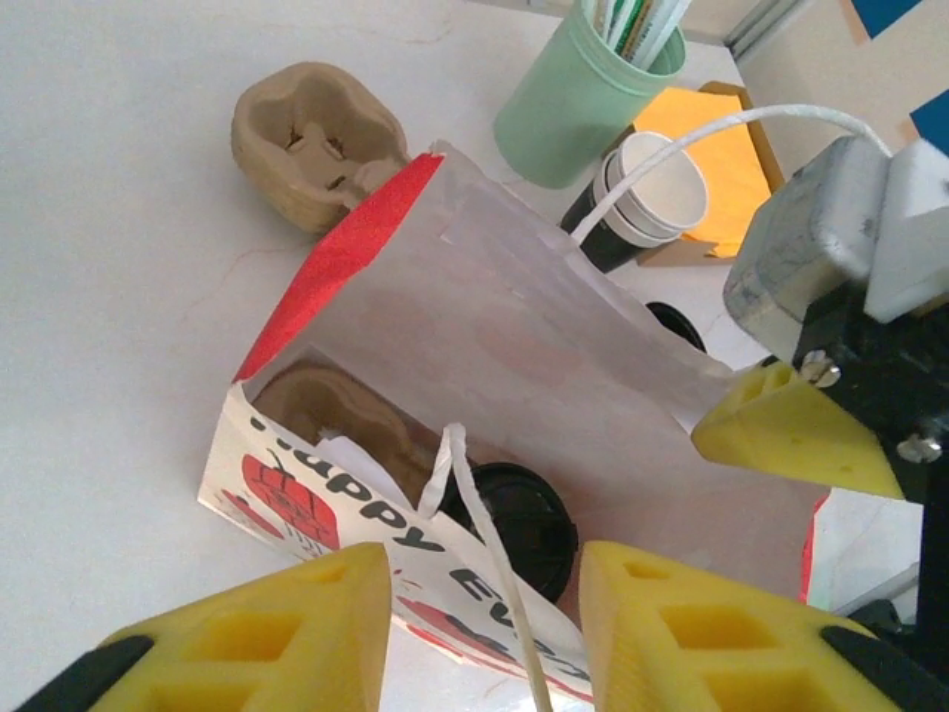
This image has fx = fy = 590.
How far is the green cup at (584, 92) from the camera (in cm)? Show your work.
Real size ≈ 9.7 cm
Opposite edges: (537, 59), (629, 123)
Apparent size = √((629 − 537)² + (123 − 59)²) = 112 px
Depth = focal length × real size / apparent size = 590 × 9.7 / 112 = 51.1 cm
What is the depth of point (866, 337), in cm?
8.8
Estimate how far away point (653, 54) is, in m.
0.51
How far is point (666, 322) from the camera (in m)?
0.54
